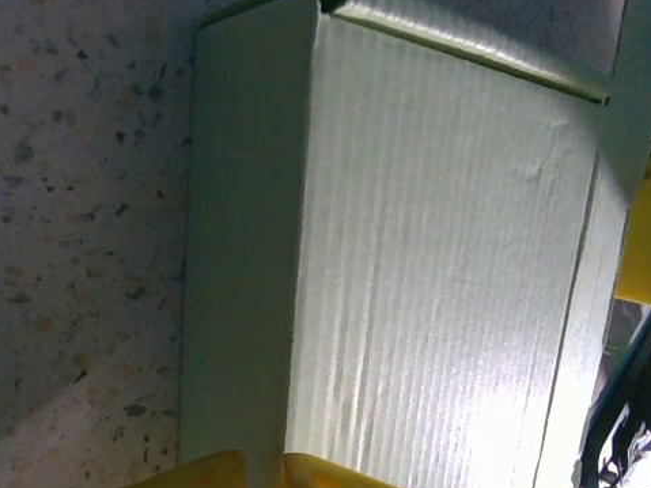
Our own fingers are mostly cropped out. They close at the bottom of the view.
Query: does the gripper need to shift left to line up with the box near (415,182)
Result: No
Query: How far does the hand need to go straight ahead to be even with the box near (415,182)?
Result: 1.1 in
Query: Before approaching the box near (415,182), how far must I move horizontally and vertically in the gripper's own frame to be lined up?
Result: Right 1.1 in / up 1.8 in
